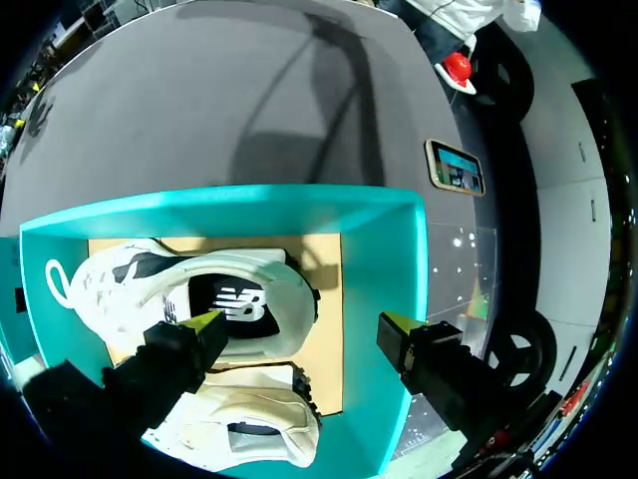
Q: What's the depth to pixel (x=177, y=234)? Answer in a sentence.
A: The camera sees pixel (x=177, y=234) at a depth of 17.8 cm.
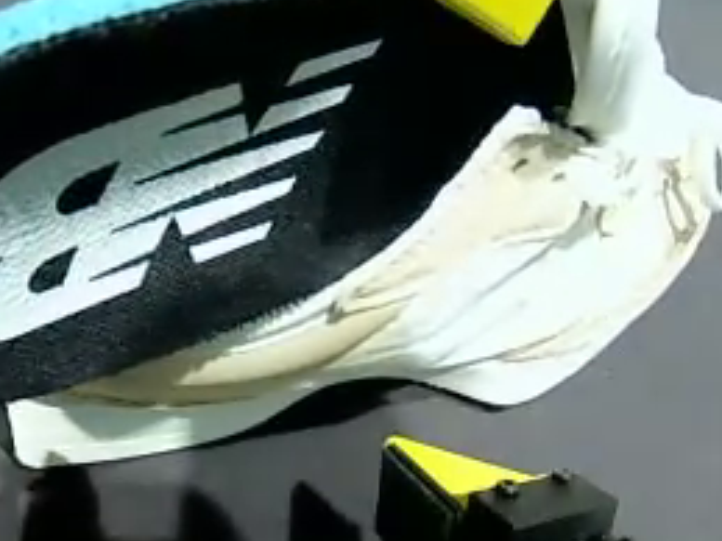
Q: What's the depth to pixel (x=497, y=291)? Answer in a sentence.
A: The camera sees pixel (x=497, y=291) at a depth of 13.8 cm.
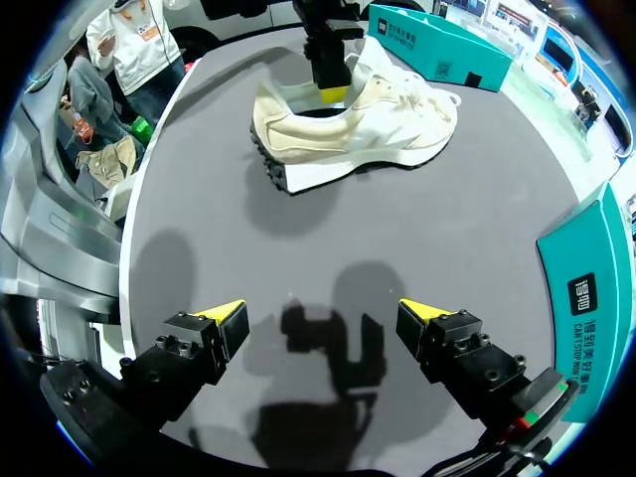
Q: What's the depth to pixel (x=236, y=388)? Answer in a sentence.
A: The camera sees pixel (x=236, y=388) at a depth of 15.9 cm.
